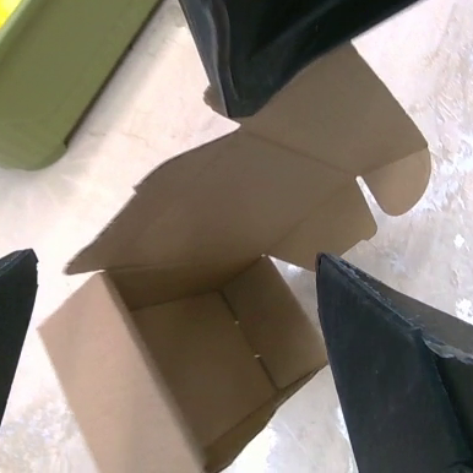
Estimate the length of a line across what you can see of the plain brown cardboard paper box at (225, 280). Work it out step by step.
Real size ≈ 21.2 cm
Edge pixels: (81, 429), (397, 104)
Apparent size = √((397 − 81)² + (429 − 104)²) = 453 px
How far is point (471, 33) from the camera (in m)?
0.42
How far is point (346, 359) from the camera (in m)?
0.12
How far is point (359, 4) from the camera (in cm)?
11.8
